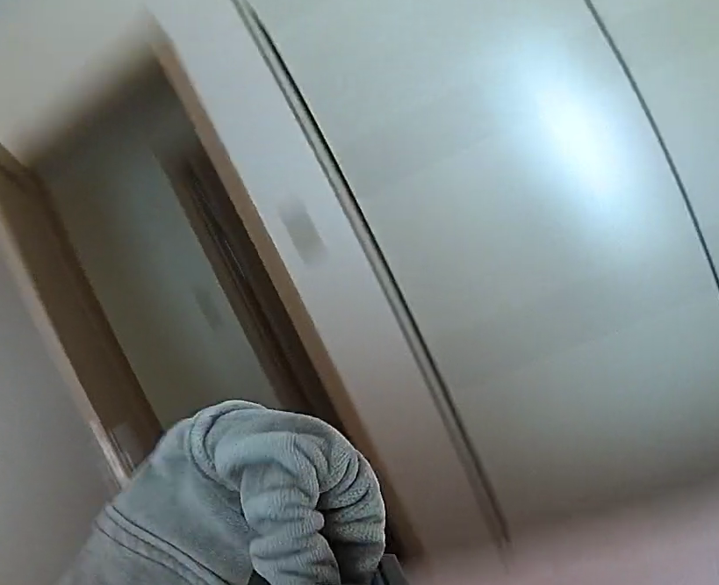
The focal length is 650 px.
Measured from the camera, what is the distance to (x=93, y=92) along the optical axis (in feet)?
7.615

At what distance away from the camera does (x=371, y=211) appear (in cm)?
199.2

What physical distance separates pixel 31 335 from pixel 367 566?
2.213 metres

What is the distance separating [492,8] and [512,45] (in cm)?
12.9

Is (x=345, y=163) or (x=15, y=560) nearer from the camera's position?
(x=15, y=560)

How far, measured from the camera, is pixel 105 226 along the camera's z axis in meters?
2.654

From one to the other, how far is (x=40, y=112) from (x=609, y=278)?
2125 mm

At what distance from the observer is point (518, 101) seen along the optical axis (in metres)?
1.819

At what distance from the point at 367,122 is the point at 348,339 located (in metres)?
0.675

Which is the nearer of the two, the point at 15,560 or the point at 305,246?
the point at 15,560

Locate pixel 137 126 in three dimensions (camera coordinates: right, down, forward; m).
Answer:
(-0.902, -0.717, 2.554)

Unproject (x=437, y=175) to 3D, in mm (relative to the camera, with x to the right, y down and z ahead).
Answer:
(231, -352, 1922)

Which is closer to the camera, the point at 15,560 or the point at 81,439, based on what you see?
the point at 15,560

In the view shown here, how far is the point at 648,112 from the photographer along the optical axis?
5.612 ft

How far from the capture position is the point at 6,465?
1.727 metres

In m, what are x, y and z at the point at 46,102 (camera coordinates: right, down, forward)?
(-1.184, -0.783, 2.266)

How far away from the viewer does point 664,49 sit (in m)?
1.665

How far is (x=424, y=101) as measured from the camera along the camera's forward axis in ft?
6.236

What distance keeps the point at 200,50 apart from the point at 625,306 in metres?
1.571

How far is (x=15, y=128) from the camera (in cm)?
231.9

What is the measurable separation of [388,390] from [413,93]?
91.6cm
